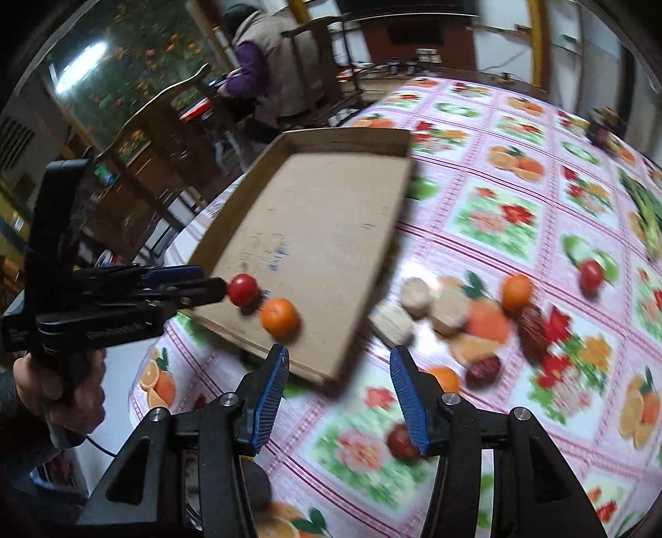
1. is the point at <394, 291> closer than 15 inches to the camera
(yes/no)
yes
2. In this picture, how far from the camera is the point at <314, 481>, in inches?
6.3
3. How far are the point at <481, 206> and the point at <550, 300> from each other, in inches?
5.0
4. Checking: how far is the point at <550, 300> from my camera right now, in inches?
6.7
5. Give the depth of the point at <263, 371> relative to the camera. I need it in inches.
3.8
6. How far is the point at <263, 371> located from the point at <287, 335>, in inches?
5.2
